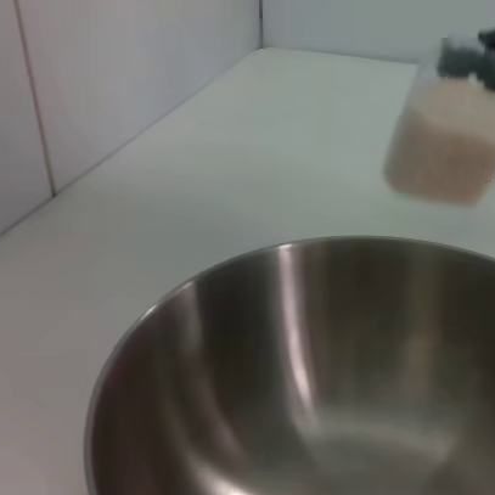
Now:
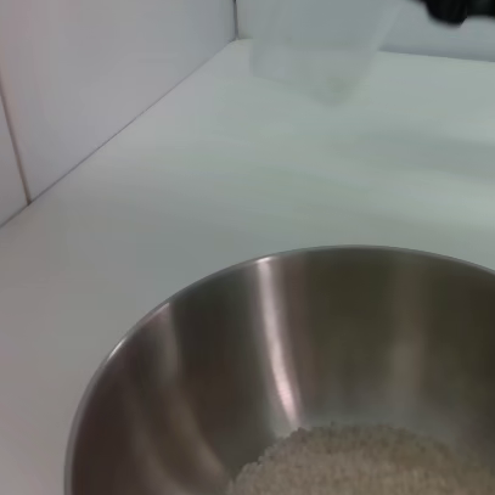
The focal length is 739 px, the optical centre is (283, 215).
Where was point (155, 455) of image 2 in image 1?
[175, 425]
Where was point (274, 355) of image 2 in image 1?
[292, 340]
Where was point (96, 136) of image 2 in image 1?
[122, 135]
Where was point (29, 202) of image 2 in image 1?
[54, 195]
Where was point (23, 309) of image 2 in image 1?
[48, 292]
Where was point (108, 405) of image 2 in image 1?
[135, 370]
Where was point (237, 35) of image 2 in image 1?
[262, 44]
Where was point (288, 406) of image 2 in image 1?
[304, 392]
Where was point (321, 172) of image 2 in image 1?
[340, 177]
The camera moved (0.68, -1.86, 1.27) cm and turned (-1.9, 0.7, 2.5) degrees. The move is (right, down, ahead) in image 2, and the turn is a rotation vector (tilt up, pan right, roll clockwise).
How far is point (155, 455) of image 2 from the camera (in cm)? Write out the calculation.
Match in image 1: (175, 425)
Lens distortion: small
Without the rotation = (175, 425) rotated by (1.9, -0.7, -2.5) degrees = (175, 404)
Disparity in y = 404 − 455 = -51 px
Pixels from centre = 404 − 215 = 189 px
Depth = (focal length × move down − pixels from centre × move ahead) / disparity = (739 × (-1.86) − 189 × 1.27) / (-51) = (-1374.54 − 240.03) / (-51) = -1614.57 / (-51) = 31.7 cm
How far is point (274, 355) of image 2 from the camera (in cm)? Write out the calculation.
Match in image 1: (292, 340)
Lens distortion: small
Without the rotation = (292, 340) rotated by (1.9, -0.7, -2.5) degrees = (288, 315)
Disparity in y = 315 − 355 = -40 px
Pixels from centre = 315 − 215 = 100 px
Depth = (focal length × move down − pixels from centre × move ahead) / disparity = (739 × (-1.86) − 100 × 1.27) / (-40) = (-1374.54 − 127) / (-40) = -1501.54 / (-40) = 37.5 cm
